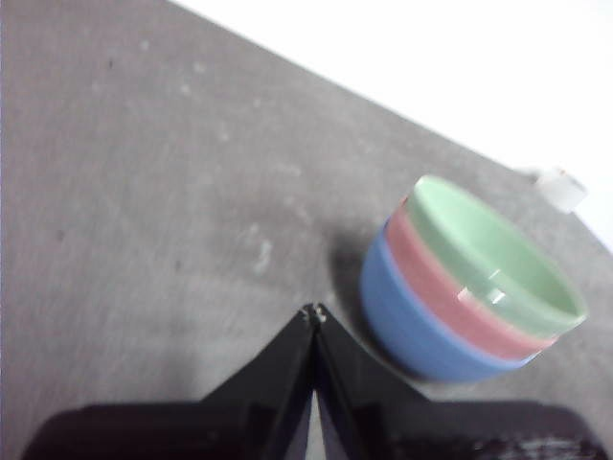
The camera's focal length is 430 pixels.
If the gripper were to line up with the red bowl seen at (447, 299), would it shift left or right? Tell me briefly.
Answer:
The answer is right.
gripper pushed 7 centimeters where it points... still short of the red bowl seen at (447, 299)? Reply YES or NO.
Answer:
YES.
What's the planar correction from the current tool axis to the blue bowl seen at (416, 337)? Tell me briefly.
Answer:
Adjust 7.1 centimeters right and 10.4 centimeters down.
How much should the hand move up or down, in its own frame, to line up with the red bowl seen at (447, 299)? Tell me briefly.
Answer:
Shift 6.8 centimeters down.
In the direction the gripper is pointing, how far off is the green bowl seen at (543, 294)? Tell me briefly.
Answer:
19.6 centimeters in the pointing direction.
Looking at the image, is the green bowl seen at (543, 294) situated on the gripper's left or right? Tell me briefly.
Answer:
That's right.
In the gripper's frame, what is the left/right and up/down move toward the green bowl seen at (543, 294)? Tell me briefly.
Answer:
Go 18.4 centimeters right and 9.9 centimeters down.
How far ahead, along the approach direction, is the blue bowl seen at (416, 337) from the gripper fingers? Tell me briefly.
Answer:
It's 14.2 centimeters.
